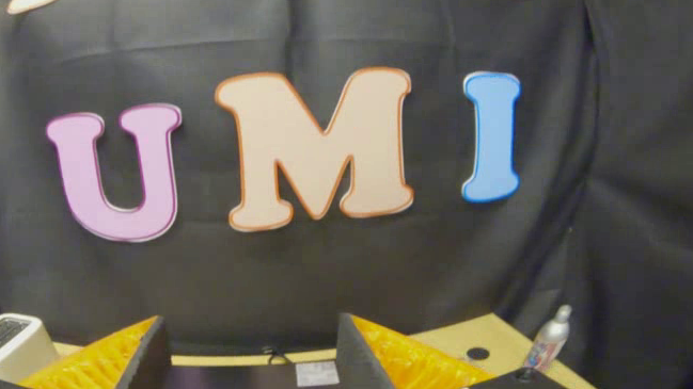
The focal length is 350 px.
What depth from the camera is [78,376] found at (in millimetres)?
69

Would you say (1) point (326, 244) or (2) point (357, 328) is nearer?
(2) point (357, 328)

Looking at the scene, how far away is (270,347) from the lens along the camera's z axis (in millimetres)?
699

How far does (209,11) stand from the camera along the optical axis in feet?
1.79

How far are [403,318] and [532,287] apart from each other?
41.5 cm

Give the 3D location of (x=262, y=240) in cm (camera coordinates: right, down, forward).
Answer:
(-15.7, 10.1, 64.4)

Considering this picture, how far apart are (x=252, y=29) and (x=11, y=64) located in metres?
0.56

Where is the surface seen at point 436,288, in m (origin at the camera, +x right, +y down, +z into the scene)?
(0.216, 0.244, 0.768)

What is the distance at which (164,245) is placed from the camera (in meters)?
0.60

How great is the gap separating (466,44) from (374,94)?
0.28 m

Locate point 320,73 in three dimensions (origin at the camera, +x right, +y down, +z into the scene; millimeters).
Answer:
(-39, -259, 616)

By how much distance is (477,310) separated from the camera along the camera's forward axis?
82.2 centimetres

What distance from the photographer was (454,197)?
28.84 inches

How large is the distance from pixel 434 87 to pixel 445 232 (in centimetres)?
34.7

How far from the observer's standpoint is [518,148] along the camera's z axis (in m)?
0.76

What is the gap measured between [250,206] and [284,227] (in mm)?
80

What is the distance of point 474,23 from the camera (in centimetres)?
68.7

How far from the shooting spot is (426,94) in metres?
0.68

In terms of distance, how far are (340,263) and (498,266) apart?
416 millimetres

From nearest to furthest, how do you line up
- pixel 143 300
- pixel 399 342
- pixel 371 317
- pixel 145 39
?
1. pixel 399 342
2. pixel 145 39
3. pixel 143 300
4. pixel 371 317

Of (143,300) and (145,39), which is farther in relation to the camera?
(143,300)

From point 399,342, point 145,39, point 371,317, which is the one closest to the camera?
point 399,342

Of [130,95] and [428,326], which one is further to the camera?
[428,326]
